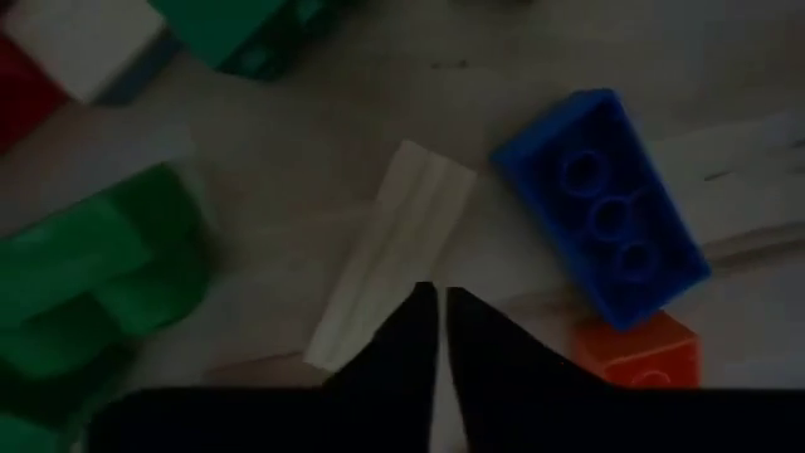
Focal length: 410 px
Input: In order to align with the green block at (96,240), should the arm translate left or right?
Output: Hmm, left.
